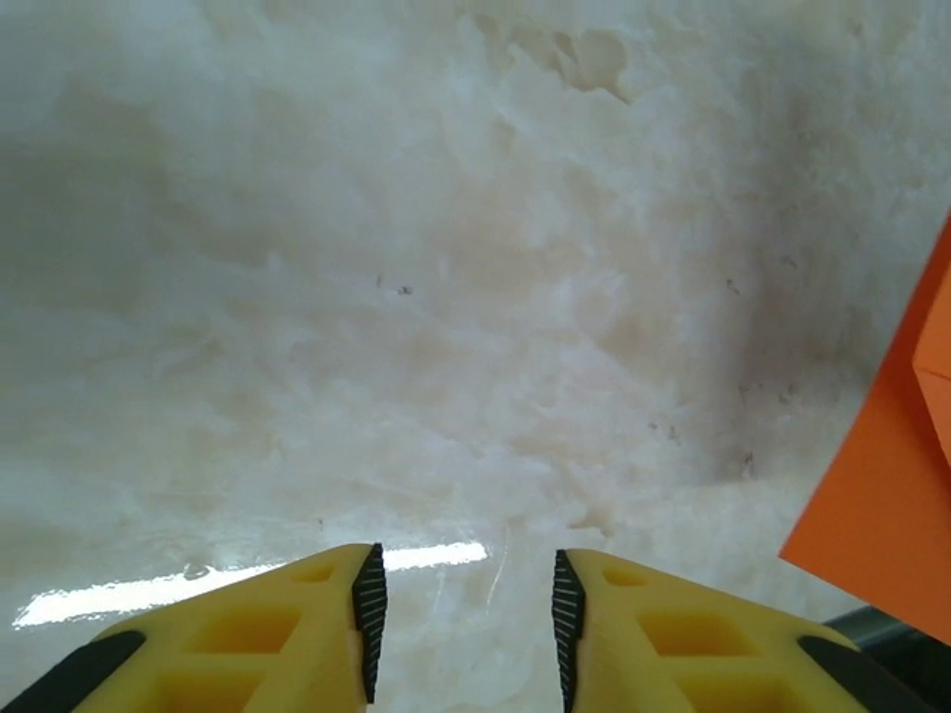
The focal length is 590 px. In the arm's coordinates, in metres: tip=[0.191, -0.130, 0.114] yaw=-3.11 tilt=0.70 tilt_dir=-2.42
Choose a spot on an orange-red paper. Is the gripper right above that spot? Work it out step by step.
Orange-red paper: at (872, 531)
Spot straight below the gripper: (285, 460)
Gap right in the picture ≈ 0.200 m
Gap up in the picture ≈ -0.034 m
Picture right, in the arm's axes = (cos(yaw), sin(yaw)) = (cos(-3.11), sin(-3.11)) = (-1.000, -0.032)
Picture up, in the arm's axes = (-sin(yaw), cos(yaw)) = (0.032, -1.000)
Move = gap right × picture right + gap up × picture up = 0.200 × (-1.000, -0.032) + (-0.034) × (0.032, -1.000) = (-0.201, 0.028) m
New position = tip + move = (0.191, -0.130) + (-0.201, 0.028) = (-0.010, -0.102) m
Distance to move = √((-0.201)² + 0.028²) = 0.203 m
Lined up (within 0.02 m)? 0.203 ≥ 0.02, so no
